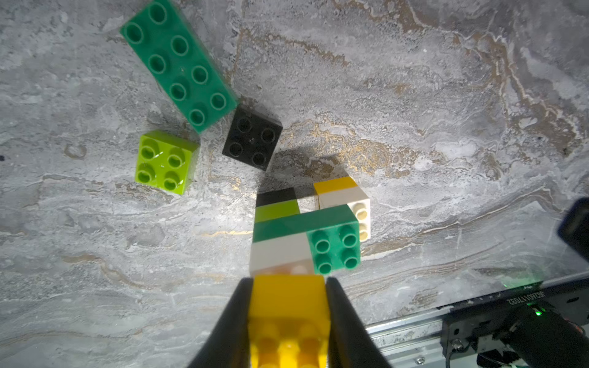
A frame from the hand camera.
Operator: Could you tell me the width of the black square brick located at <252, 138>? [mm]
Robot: About 31 mm, judging by the image.
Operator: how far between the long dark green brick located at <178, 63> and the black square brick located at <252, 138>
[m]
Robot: I get 0.056 m.
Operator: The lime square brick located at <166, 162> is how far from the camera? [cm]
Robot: 13.5 cm, roughly.
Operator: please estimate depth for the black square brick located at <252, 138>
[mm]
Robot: That's 137 mm.
